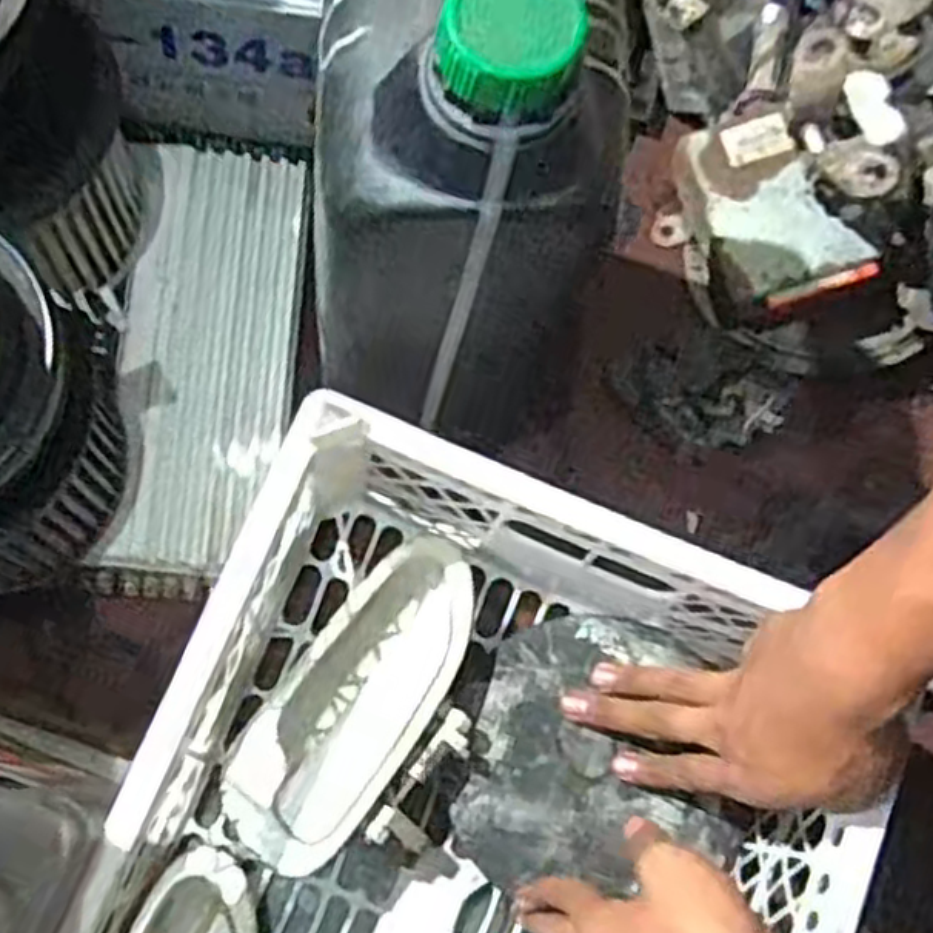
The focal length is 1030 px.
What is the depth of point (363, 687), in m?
0.544
